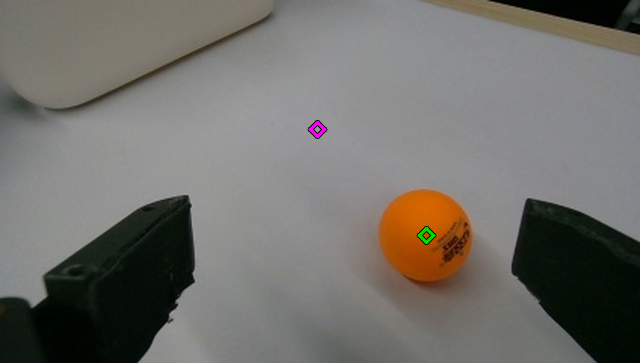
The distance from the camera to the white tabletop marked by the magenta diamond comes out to 23cm.
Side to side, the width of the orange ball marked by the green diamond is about 4cm.
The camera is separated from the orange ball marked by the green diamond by 13cm.
